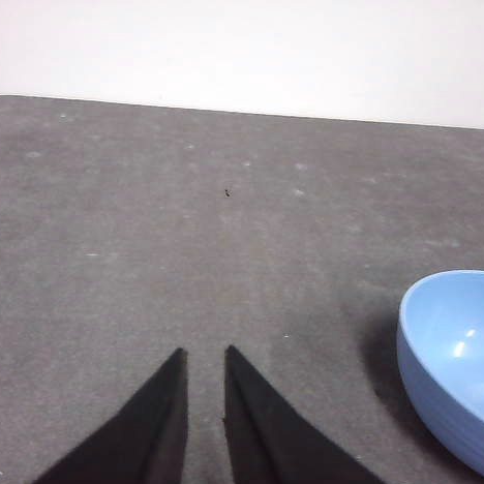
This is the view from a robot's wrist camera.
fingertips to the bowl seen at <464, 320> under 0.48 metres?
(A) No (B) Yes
(B) Yes
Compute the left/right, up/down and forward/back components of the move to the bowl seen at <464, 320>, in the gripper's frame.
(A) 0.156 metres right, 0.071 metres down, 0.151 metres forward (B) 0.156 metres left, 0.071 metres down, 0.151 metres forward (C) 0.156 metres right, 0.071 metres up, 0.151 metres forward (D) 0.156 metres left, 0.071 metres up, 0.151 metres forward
(A) 0.156 metres right, 0.071 metres down, 0.151 metres forward
